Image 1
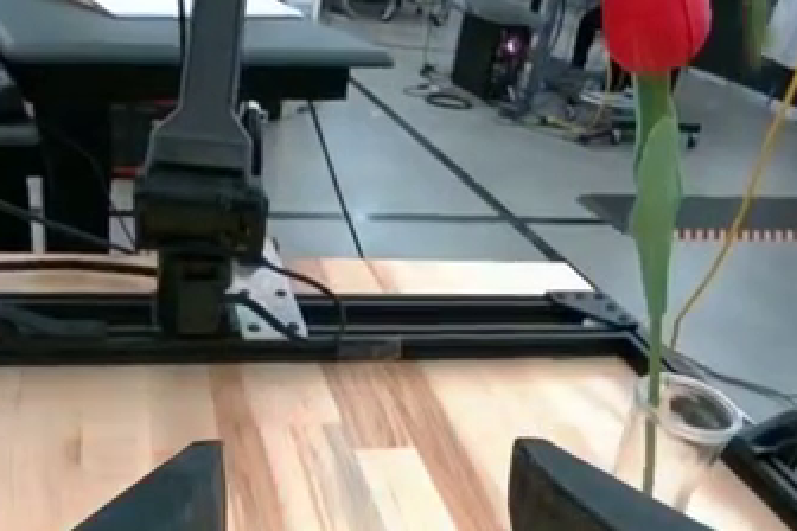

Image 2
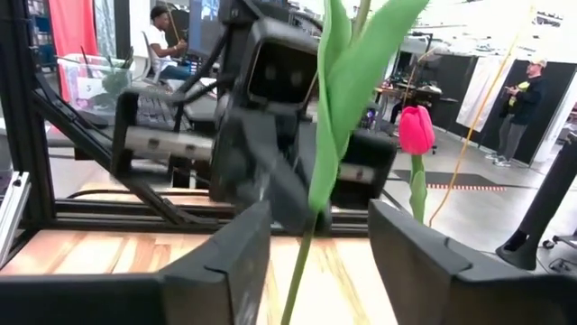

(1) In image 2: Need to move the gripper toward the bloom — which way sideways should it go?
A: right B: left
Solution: A
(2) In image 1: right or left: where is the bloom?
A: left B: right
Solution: B
